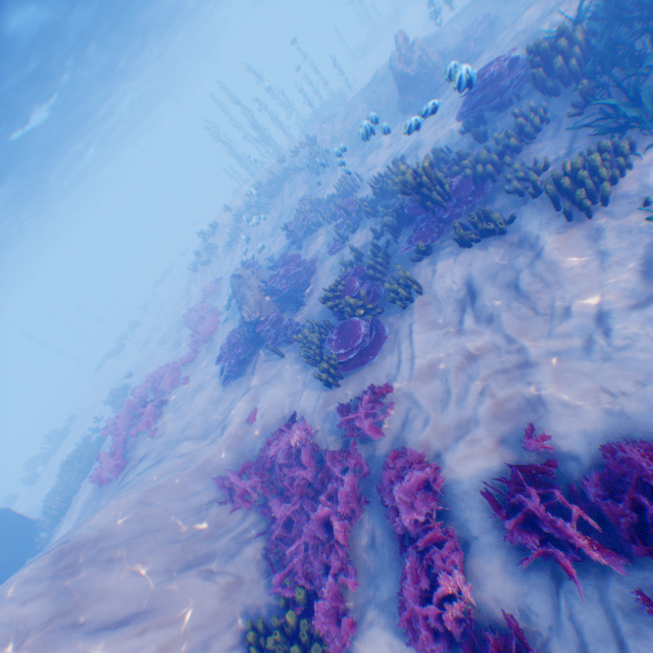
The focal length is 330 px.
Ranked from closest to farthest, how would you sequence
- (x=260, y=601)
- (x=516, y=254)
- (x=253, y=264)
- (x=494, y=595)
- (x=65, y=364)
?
(x=494, y=595)
(x=260, y=601)
(x=516, y=254)
(x=253, y=264)
(x=65, y=364)

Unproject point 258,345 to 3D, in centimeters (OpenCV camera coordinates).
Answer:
(-260, 72, 1249)

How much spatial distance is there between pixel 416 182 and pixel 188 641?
31.8ft

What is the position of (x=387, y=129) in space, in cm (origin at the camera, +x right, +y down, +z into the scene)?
(178, -580, 959)

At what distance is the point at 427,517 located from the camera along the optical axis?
512 centimetres

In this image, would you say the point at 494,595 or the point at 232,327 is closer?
the point at 494,595

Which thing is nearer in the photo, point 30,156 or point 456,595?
point 456,595

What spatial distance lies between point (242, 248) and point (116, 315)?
4407 cm

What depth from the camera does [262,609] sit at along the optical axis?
5.70m

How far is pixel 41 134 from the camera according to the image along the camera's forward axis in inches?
799

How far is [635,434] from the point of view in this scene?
13.7 ft

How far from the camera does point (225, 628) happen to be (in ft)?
17.8

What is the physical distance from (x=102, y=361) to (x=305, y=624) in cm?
3782

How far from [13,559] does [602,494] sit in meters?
19.5

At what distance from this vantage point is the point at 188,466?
30.2 feet

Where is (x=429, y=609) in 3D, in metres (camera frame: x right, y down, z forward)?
(1.32, 3.66, 4.21)

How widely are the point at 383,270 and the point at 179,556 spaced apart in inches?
323

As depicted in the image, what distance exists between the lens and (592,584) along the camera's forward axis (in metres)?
3.63

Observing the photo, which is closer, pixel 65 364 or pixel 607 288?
pixel 607 288

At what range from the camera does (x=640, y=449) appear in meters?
3.76

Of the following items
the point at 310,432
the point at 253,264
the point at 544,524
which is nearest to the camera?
the point at 544,524

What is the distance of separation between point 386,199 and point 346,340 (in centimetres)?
582

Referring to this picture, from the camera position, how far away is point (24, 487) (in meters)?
26.3
